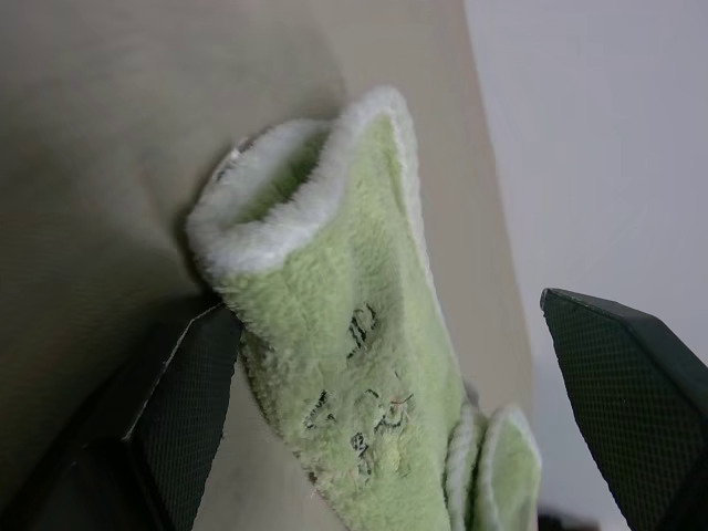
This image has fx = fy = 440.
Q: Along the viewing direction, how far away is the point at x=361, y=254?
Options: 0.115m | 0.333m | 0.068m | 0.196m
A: 0.115m
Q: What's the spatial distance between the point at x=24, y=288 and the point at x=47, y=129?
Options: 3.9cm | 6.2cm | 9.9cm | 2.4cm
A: 2.4cm
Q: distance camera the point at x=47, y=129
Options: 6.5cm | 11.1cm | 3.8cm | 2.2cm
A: 6.5cm
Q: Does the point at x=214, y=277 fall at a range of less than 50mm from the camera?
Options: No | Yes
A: No
